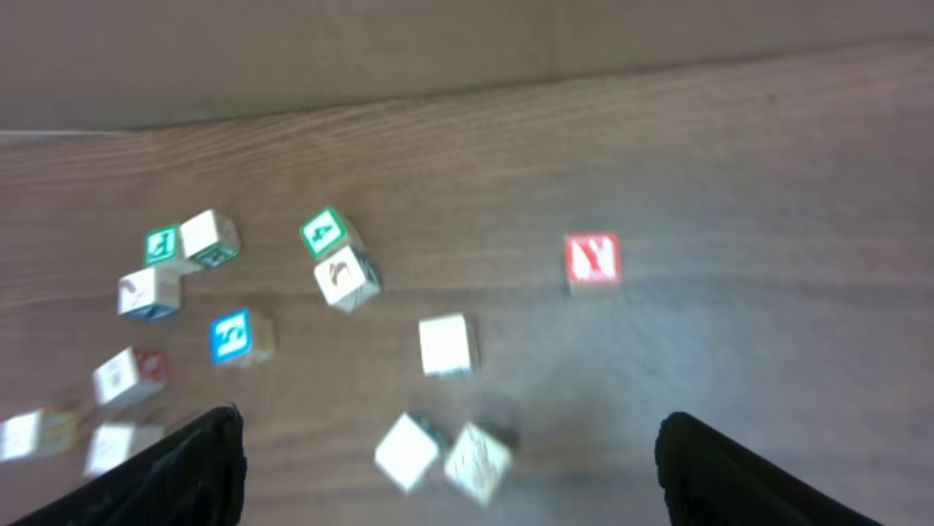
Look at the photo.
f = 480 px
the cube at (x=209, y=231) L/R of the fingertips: Left
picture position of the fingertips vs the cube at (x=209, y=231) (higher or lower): Lower
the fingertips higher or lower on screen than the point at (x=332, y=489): Higher
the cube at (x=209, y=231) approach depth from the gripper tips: 11 in
